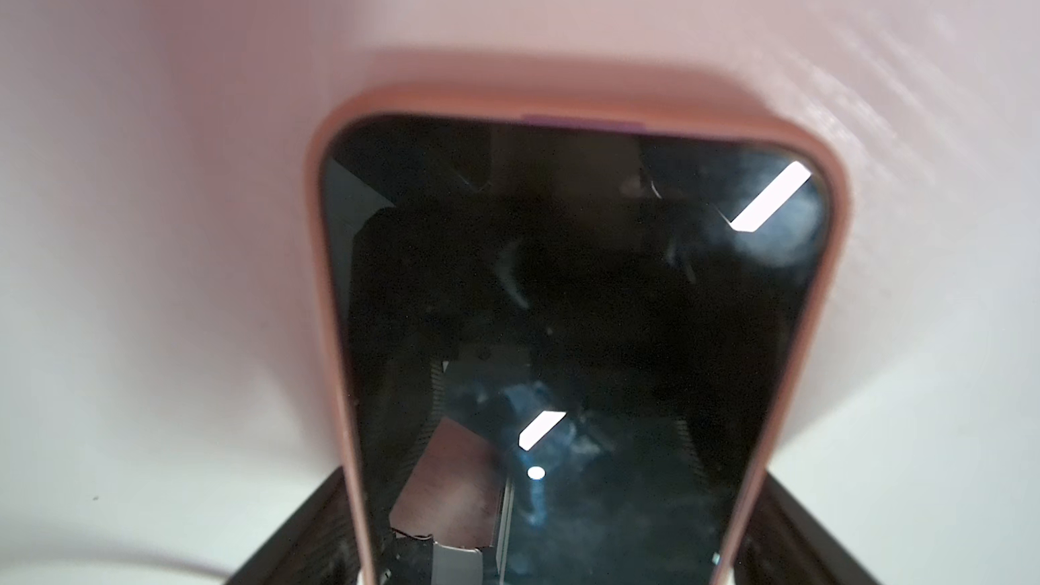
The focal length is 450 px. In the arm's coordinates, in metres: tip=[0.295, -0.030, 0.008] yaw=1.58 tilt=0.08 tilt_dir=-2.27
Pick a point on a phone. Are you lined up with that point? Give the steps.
Phone: at (536, 530)
Spot straight below the gripper: (543, 493)
Offset right in the picture: about 0.000 m
Offset up in the picture: about 0.008 m (measured parallel to the ground, though from here the point appears below the landing spot)
Picture right, in the arm's axes = (cos(yaw), sin(yaw)) = (cos(1.58), sin(1.58)) = (-0.009, 1.000)
Picture up, in the arm's axes = (-sin(yaw), cos(yaw)) = (-1.000, -0.009)
Move = offset right * picture right + offset up * picture up = 0.000 * (-0.009, 1.000) + 0.008 * (-1.000, -0.009) = (-0.008, 0.000) m
Goal = tip + move = (0.295, -0.030) + (-0.008, 0.000) = (0.287, -0.030) m
Distance to move = sqrt((-0.008)^2 + 0.000^2) = 0.008 m
Lined up (within 0.02 m)? 0.008 < 0.02, so yes
